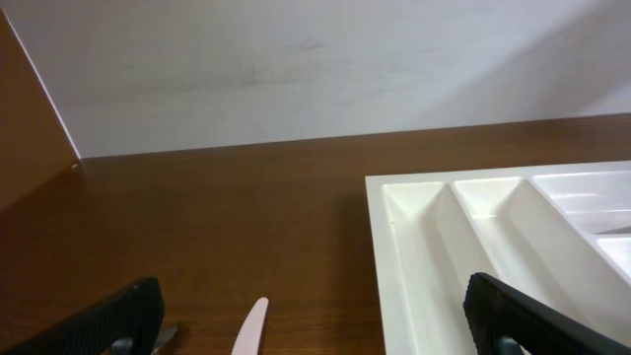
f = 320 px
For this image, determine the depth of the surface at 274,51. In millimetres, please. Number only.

550

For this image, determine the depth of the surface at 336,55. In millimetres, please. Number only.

550

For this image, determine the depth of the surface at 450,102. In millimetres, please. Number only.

579

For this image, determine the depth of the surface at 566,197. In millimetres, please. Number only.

353

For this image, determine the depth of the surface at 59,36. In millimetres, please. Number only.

548

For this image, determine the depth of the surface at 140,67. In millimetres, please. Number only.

568

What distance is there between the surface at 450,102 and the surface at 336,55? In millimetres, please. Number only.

222

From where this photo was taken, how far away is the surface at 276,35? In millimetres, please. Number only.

538

